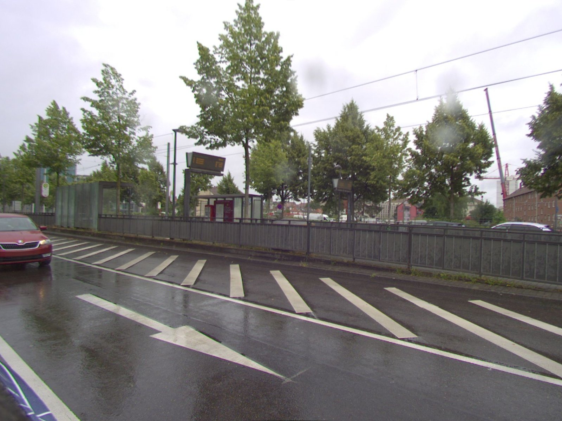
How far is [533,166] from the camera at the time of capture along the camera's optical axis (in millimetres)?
25404

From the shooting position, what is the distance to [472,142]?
2873 cm

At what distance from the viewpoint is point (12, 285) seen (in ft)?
24.2

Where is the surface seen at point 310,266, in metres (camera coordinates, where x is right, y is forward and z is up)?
(0.75, 8.89, -1.38)

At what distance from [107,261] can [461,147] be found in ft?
85.2

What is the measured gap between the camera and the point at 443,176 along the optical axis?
28.5 m

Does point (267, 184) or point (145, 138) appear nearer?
point (145, 138)

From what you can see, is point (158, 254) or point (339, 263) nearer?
point (339, 263)

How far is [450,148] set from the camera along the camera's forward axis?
93.7 ft

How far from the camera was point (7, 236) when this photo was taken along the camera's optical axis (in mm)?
9684

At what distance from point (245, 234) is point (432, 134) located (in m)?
22.5

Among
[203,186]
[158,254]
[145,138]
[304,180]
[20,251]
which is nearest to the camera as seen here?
[20,251]

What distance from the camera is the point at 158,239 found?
590 inches

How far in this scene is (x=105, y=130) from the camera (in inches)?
708

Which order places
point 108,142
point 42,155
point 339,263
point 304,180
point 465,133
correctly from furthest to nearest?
point 304,180
point 465,133
point 42,155
point 108,142
point 339,263

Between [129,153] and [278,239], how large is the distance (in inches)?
468

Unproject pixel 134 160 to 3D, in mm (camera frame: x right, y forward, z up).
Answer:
(-7598, 18498, 2539)

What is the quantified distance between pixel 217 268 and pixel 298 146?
100 feet

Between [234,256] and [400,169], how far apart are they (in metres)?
12.2

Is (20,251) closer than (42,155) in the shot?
Yes

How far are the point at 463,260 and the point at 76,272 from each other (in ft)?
29.7

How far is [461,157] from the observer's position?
28296mm

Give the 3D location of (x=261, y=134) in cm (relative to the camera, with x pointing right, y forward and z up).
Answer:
(-62, 1114, 234)
